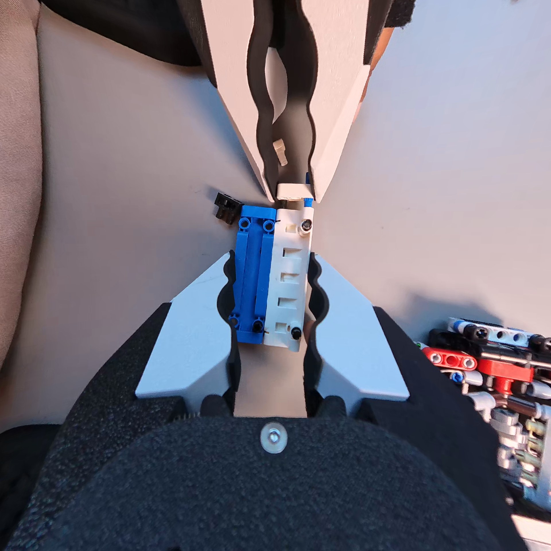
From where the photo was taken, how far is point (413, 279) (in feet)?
0.485

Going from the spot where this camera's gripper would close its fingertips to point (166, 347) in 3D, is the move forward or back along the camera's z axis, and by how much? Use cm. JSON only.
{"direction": "back", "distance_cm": 7.9}

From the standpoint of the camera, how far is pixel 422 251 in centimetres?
14.7

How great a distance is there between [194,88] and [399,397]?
0.703ft

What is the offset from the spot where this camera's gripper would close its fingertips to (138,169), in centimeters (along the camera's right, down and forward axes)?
(-10.0, -6.3, 1.6)

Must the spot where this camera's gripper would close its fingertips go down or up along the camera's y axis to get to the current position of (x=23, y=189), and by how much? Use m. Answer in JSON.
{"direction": "up", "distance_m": 0.044}

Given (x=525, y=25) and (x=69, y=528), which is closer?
(x=69, y=528)

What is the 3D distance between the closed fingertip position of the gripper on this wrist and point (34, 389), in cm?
21.2

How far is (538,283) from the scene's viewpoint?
140 millimetres

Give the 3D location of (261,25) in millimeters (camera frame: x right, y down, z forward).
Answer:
(-6, -107, 99)

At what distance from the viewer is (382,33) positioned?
10.7 centimetres

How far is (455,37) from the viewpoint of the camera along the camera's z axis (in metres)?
0.145

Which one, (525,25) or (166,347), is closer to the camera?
(166,347)

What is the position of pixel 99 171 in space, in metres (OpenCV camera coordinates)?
(-0.131, -0.077, 0.172)

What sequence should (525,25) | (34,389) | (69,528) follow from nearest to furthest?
1. (69,528)
2. (525,25)
3. (34,389)

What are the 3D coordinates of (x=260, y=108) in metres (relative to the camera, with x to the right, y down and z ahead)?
(-0.007, -0.082, 0.114)

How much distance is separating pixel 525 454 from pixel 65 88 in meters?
0.367

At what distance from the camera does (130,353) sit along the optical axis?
0.236 feet

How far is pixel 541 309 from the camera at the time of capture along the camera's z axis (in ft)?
0.458

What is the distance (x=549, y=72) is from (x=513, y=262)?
11.6 cm

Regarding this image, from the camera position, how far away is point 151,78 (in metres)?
0.167

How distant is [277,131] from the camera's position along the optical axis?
6.21 inches

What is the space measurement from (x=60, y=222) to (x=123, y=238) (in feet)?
0.174

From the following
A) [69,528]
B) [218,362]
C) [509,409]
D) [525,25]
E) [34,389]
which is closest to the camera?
[69,528]

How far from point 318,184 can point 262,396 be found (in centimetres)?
14.1

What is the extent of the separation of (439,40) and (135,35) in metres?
0.200

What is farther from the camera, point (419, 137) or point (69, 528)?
point (419, 137)
